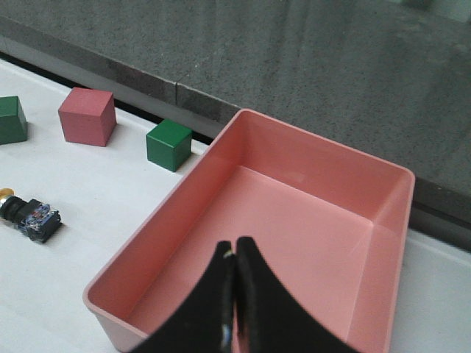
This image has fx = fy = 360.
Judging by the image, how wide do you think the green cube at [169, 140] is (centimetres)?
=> 7.3 cm
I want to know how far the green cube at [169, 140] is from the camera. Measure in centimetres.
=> 51.0 cm
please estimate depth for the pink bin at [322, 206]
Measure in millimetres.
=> 517 mm
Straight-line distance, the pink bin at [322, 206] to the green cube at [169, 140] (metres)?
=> 0.237 m
